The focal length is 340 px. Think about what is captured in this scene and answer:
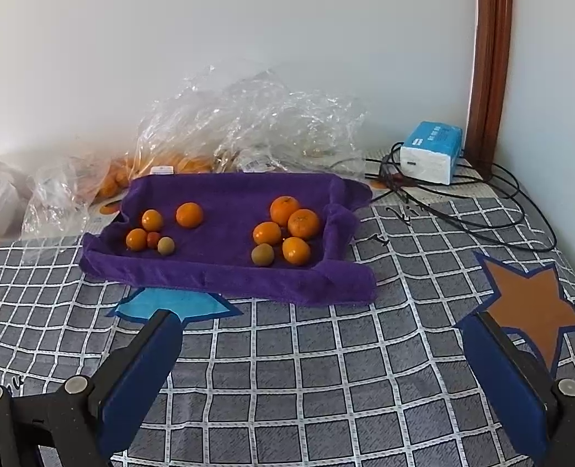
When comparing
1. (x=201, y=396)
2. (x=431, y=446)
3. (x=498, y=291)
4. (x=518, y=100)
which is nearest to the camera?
(x=431, y=446)

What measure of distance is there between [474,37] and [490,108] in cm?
15.3

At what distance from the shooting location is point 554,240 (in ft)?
1.406

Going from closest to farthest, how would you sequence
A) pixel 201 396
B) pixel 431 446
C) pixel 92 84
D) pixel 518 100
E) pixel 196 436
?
1. pixel 431 446
2. pixel 196 436
3. pixel 201 396
4. pixel 518 100
5. pixel 92 84

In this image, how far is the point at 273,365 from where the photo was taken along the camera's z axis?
315 millimetres

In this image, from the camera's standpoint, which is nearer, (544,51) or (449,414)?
(449,414)

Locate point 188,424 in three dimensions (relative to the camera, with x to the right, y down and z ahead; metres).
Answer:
(-0.094, 0.174, 0.268)

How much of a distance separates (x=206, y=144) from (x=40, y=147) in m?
0.455

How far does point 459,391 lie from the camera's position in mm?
255

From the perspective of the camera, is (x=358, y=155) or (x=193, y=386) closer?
(x=193, y=386)

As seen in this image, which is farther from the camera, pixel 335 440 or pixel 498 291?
pixel 498 291

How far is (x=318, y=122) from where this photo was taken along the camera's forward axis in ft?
1.817

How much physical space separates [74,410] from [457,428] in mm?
286

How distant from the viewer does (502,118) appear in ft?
1.845

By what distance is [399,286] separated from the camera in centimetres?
36.4

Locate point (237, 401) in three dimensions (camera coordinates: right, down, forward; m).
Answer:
(-0.049, 0.155, 0.286)

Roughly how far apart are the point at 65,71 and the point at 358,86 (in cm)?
61.7

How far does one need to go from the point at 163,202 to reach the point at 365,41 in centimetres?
46.1

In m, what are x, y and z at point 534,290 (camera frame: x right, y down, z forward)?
(0.295, 0.073, 0.328)

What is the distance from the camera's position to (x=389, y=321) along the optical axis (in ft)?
1.094

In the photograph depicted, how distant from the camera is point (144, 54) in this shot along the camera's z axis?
1.800ft

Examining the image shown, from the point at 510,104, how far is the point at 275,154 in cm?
46.5

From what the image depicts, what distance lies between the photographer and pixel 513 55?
46.9 cm
